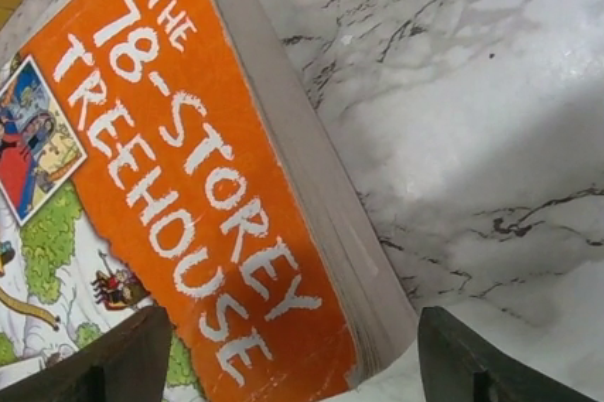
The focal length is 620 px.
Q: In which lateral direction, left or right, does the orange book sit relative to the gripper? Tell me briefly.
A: My answer: left.
